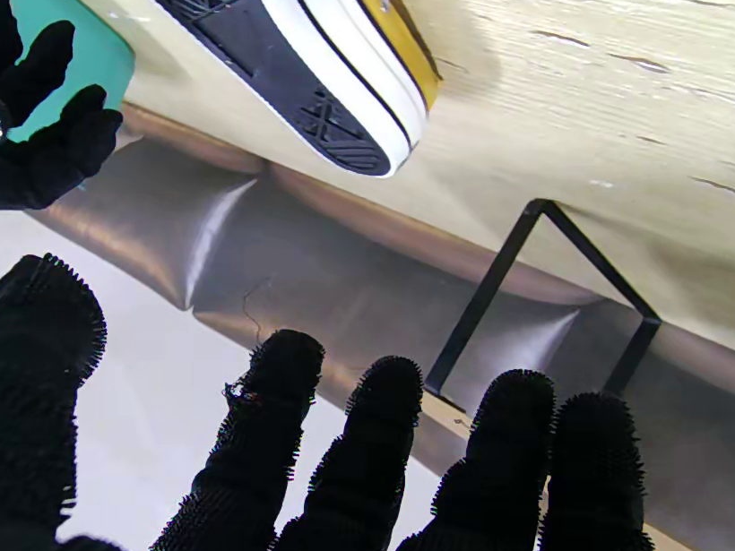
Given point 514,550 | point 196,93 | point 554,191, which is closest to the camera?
point 514,550

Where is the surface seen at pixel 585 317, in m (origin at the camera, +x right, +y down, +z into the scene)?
(0.196, 0.040, 0.482)

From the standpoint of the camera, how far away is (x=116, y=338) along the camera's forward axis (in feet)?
2.036

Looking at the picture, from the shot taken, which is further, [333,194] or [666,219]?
[333,194]

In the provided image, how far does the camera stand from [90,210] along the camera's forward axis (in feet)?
2.209

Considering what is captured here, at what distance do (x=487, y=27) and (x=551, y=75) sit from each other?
37mm

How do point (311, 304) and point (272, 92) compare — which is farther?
point (311, 304)

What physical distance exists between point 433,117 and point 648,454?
329mm

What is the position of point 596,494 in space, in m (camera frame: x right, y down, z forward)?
(0.045, 0.043, 0.102)

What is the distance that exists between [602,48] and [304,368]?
0.179 meters

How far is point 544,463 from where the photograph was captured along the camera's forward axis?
106 millimetres

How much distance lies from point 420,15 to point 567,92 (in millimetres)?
76

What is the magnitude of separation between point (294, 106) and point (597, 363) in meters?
0.366

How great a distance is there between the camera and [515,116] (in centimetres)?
28.5

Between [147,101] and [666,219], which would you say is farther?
[147,101]

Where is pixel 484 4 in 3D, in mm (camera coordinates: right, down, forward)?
(46, -110, 215)

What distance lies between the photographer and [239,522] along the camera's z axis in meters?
0.097

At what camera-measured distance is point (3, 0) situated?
0.235 meters

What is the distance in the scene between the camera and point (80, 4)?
41.0 cm

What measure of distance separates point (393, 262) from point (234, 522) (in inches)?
18.15

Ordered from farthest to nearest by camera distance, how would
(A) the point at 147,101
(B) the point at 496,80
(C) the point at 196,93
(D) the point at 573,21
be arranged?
(A) the point at 147,101 → (C) the point at 196,93 → (B) the point at 496,80 → (D) the point at 573,21

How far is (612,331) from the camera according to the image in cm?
47.2

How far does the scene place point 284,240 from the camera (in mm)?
592
